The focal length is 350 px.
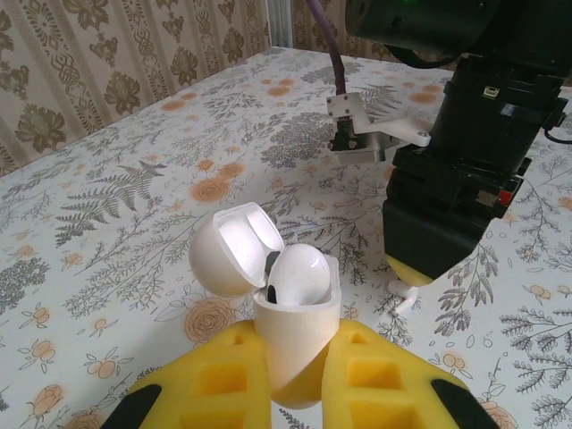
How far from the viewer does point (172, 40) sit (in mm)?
638

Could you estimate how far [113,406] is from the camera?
22.8cm

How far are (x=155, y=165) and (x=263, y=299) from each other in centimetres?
41.4

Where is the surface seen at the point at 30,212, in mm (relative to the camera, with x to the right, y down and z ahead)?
(-296, -3, 395)

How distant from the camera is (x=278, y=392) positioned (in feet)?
0.266

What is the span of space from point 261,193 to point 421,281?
0.211 metres

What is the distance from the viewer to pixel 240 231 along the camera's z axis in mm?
87

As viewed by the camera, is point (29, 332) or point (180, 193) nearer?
point (29, 332)

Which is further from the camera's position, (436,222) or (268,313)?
(436,222)

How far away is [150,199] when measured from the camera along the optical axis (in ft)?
1.300

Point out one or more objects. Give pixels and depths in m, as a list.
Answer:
- open charging case [291,344]: 0.076 m
- seated earbud [300,273]: 0.084 m

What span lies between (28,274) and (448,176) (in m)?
0.366

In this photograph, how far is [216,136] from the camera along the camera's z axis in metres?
0.498

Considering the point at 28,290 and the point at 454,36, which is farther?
the point at 28,290

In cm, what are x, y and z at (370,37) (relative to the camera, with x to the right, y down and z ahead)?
(4.0, -8.8, 17.2)

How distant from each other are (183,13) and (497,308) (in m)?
0.679

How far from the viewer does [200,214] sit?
1.214 feet

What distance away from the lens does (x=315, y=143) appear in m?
0.462
